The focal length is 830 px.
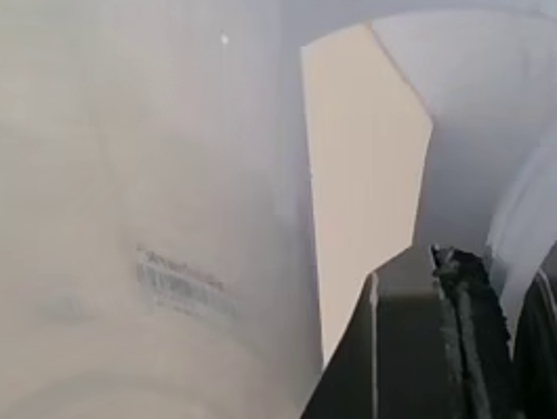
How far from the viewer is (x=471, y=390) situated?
0.062 meters

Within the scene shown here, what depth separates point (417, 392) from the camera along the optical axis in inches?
2.38

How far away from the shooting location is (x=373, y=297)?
6.9 centimetres

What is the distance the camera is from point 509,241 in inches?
2.87

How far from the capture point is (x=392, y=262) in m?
0.073

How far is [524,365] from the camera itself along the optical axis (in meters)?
0.065

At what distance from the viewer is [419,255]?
0.074 meters
